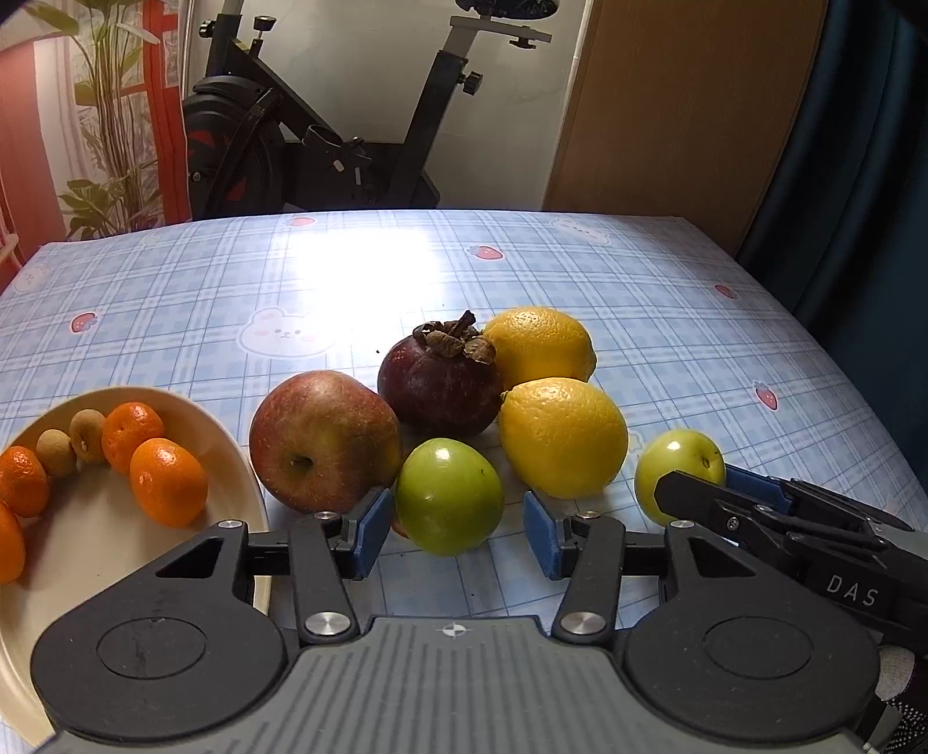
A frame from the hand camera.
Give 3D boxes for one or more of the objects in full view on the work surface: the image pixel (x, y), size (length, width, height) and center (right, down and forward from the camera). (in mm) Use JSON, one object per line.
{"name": "yellow lemon", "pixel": [564, 437], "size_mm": [60, 38, 53], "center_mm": [43, 35, 198]}

